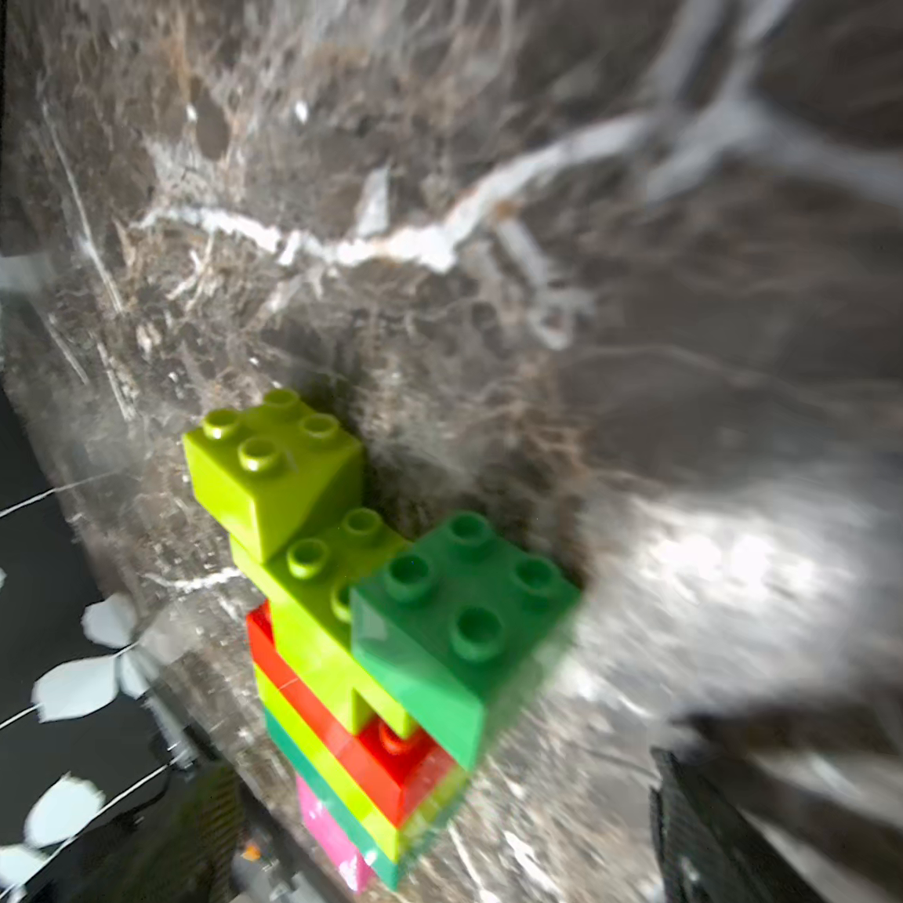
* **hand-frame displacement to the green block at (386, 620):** Left: 10 millimeters, up: 27 millimeters, forward: 10 millimeters.
